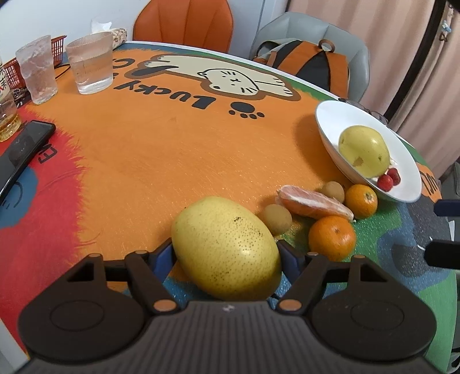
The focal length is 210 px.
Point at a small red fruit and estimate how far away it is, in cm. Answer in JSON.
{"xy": [385, 181], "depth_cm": 22.6}
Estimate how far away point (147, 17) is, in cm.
70.5
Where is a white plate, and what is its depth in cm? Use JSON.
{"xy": [334, 116], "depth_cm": 29.6}
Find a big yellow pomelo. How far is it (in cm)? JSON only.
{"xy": [226, 249], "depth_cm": 11.0}
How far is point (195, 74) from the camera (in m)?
0.362
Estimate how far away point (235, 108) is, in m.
0.303
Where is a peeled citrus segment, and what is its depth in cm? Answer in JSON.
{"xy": [304, 203], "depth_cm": 17.1}
